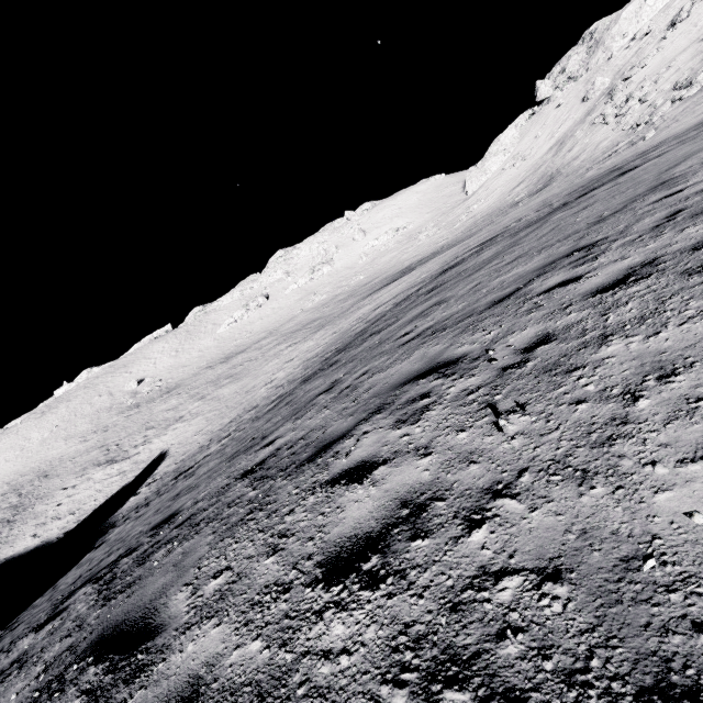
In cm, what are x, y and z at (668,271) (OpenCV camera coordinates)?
(330, -83, 366)

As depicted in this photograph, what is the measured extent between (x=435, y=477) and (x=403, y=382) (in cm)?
242

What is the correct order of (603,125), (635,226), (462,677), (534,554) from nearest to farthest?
(462,677), (534,554), (635,226), (603,125)

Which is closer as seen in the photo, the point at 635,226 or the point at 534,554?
the point at 534,554

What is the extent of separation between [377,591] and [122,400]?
6867 cm

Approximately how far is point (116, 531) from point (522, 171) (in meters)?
59.0

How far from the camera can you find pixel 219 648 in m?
2.29

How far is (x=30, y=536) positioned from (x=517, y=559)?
38357mm

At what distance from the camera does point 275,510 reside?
360 centimetres

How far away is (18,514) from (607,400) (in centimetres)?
4679

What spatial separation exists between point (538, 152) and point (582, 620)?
2440 inches

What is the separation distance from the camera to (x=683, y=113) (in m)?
26.3

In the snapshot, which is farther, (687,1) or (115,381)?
(115,381)

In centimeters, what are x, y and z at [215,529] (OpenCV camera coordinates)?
(-161, 212, 418)

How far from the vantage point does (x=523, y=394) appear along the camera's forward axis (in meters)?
3.01

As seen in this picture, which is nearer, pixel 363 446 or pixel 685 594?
pixel 685 594

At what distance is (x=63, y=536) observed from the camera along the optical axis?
23.6 m

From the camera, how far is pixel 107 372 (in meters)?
71.2

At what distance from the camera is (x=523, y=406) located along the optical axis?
2.85 m

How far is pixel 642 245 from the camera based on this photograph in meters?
4.91

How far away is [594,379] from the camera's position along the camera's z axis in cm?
267

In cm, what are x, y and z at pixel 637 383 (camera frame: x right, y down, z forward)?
(193, 22, 238)

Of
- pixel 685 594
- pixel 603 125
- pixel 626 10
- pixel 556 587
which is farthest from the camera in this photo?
pixel 626 10
